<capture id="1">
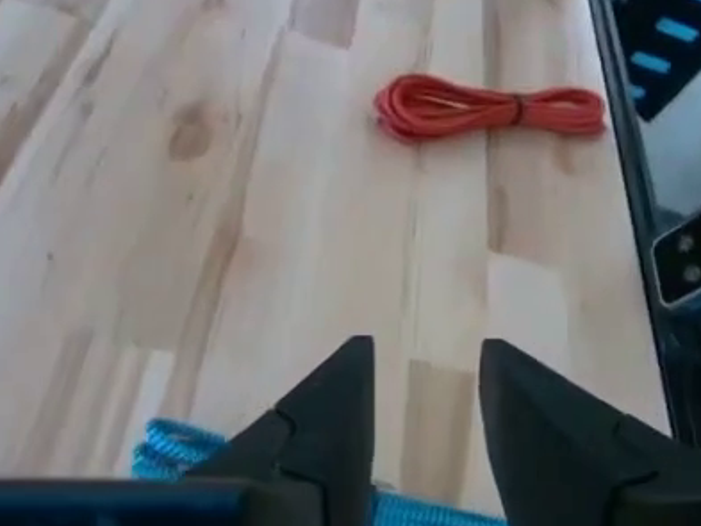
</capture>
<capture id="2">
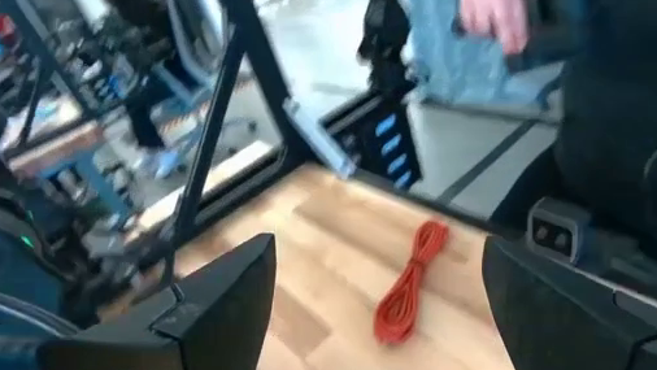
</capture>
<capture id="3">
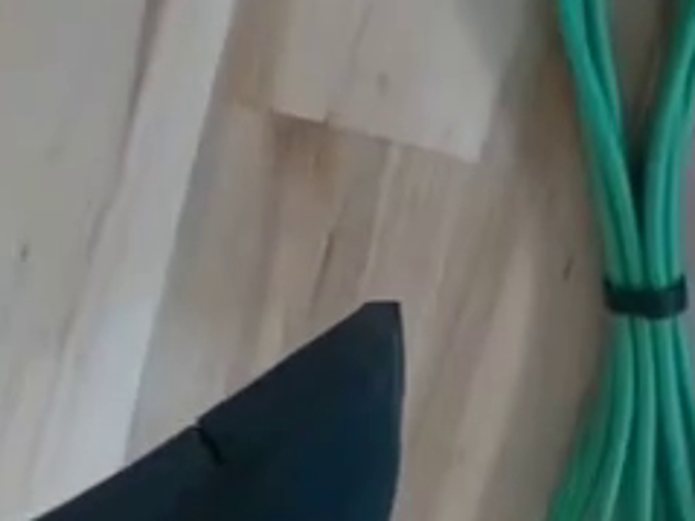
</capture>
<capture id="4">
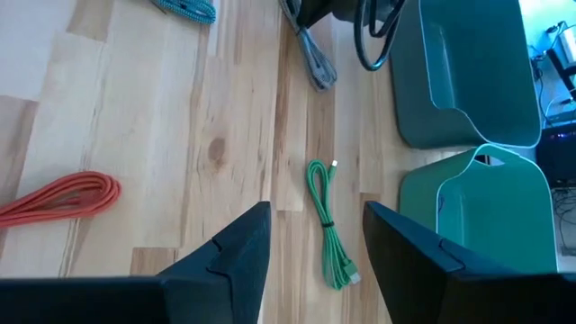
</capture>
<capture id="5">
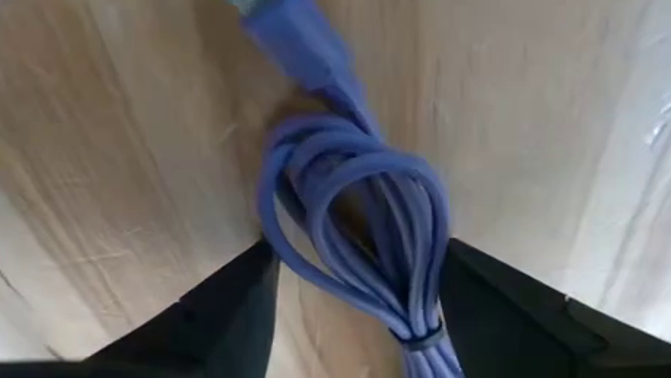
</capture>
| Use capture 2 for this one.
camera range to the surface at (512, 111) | 2587 mm |
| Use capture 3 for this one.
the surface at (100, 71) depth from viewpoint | 153 mm |
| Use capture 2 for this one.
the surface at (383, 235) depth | 504 mm |
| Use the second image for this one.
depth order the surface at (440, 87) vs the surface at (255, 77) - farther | the surface at (440, 87) |
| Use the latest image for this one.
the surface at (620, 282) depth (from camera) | 129 mm |
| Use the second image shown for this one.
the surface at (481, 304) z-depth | 378 mm |
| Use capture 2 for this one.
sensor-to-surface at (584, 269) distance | 366 mm |
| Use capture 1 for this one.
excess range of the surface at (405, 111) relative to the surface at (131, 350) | 93 mm |
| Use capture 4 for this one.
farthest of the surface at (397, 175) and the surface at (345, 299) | the surface at (397, 175) |
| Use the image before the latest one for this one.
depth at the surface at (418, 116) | 409 mm |
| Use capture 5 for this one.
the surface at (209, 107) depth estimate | 83 mm |
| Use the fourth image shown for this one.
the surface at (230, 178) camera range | 319 mm |
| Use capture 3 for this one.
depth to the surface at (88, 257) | 160 mm |
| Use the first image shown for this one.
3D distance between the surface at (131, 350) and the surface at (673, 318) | 262 mm |
